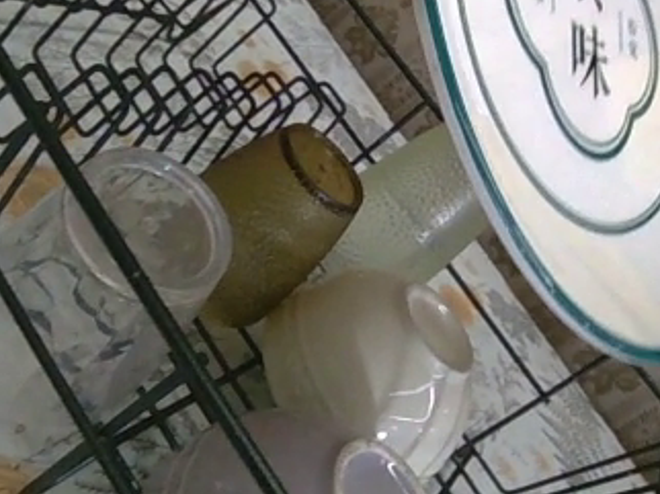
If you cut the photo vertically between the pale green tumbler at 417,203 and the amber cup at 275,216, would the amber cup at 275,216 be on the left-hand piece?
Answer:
Yes.
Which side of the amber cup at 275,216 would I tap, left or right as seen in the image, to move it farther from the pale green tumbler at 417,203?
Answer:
Right.
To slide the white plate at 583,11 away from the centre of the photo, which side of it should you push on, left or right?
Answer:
Left.
